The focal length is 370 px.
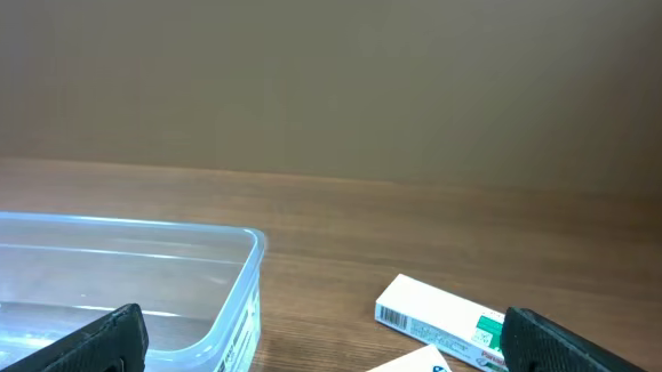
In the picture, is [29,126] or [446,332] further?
[29,126]

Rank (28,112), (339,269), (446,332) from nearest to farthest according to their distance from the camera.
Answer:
1. (446,332)
2. (339,269)
3. (28,112)

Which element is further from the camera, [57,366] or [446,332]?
[446,332]

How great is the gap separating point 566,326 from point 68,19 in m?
0.80

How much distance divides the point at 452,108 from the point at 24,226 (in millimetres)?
537

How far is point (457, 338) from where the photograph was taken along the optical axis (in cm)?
29.6

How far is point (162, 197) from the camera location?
574mm

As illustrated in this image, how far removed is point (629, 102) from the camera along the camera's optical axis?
0.53 m

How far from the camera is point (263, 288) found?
386mm

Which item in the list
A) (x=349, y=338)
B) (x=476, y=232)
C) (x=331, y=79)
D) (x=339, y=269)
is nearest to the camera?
(x=349, y=338)

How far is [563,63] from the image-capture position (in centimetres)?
51.9

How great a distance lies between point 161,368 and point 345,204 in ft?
1.26

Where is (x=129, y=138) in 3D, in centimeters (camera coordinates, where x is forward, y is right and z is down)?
(67.5, -36.6, -8.6)

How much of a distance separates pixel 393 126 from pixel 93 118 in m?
0.54

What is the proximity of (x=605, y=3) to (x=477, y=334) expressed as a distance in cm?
47.4

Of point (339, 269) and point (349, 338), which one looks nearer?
point (349, 338)

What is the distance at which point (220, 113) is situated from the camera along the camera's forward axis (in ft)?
2.06

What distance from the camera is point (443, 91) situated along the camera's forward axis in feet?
1.84

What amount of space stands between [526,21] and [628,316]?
38.5 cm

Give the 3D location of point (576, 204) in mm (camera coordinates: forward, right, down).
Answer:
(554, 372, 29)

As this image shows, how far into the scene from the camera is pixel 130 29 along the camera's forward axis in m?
0.59

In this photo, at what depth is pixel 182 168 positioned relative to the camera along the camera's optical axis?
2.229ft

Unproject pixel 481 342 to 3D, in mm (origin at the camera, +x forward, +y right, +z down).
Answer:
(287, 118, 123)
